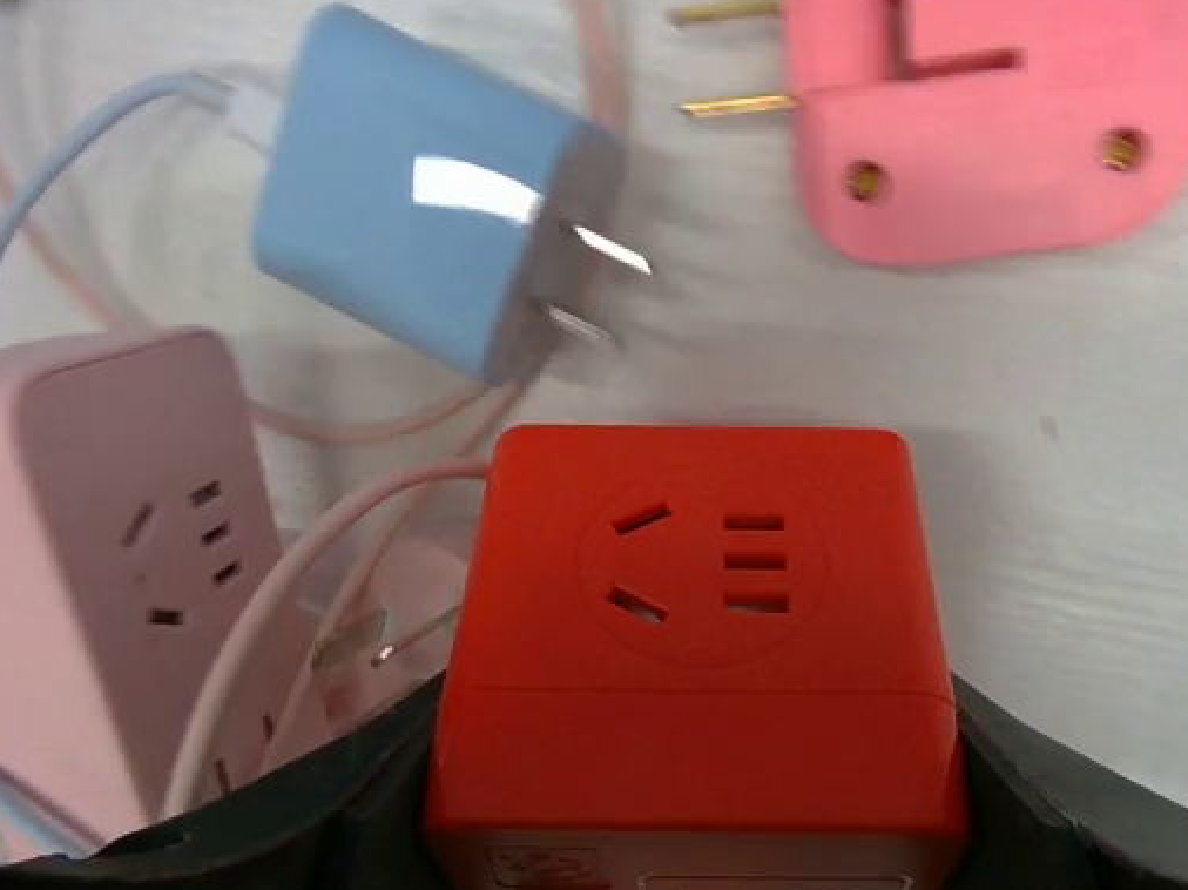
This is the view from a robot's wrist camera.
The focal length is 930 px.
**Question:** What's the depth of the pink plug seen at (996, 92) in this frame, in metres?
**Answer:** The depth is 0.126m.

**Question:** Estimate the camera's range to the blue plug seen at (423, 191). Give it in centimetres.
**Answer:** Estimated at 12.9cm.

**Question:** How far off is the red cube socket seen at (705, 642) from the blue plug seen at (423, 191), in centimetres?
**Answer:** Close to 7.6cm.

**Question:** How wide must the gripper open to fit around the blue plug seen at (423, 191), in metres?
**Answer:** Just about 0.050m.

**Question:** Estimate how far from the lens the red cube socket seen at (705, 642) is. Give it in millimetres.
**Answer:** I'd estimate 108mm.

